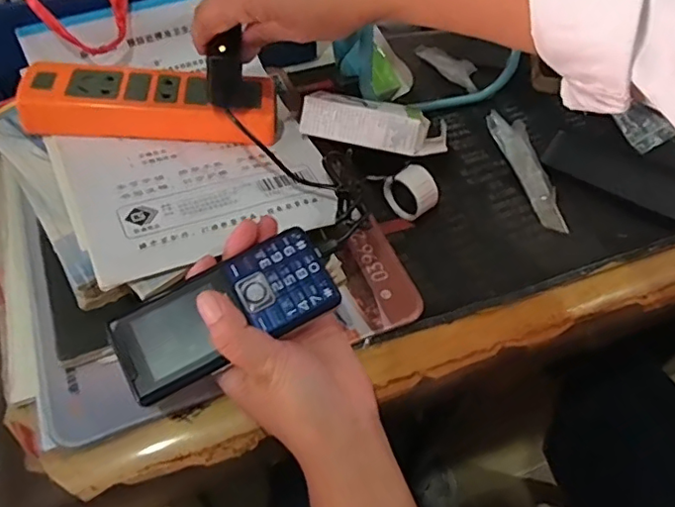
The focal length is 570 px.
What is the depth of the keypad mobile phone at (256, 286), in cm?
32.9
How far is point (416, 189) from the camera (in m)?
0.428
